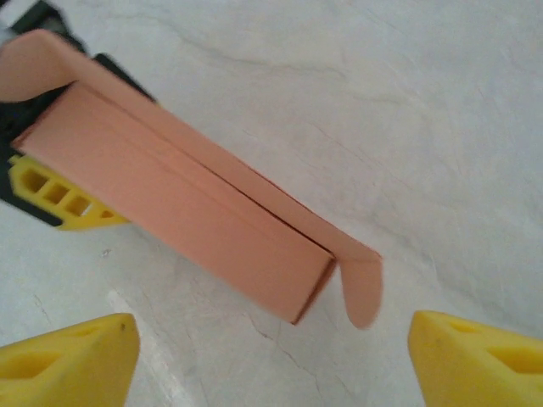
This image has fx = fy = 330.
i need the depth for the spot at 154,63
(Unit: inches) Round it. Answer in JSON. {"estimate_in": 14}
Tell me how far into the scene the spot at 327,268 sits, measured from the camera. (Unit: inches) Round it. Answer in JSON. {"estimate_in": 6}
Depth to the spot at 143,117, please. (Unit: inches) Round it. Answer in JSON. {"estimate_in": 5}
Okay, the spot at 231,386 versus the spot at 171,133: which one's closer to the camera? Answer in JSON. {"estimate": "spot at 171,133"}
